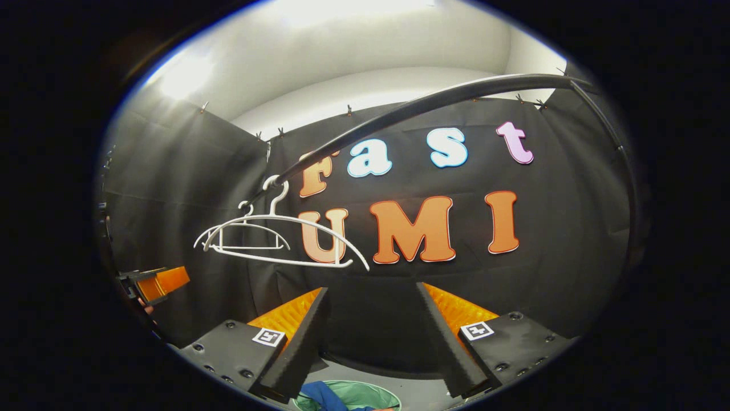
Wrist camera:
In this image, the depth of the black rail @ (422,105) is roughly 15.4 cm.
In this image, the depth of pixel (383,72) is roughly 155.9 cm.
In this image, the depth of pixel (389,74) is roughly 152.8 cm.
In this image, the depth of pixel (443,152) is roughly 83.3 cm.
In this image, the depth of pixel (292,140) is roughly 116.1 cm.
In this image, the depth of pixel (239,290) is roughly 82.5 cm.
